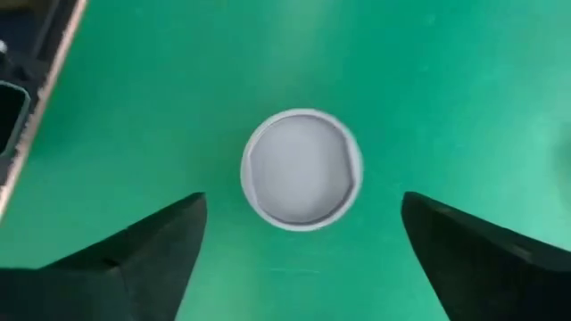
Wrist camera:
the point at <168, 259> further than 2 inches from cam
yes
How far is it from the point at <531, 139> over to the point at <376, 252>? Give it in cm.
13.5
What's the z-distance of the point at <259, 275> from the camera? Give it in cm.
18.4
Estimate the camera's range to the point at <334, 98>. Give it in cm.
18.9
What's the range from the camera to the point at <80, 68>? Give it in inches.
7.0
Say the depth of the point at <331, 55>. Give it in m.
0.189
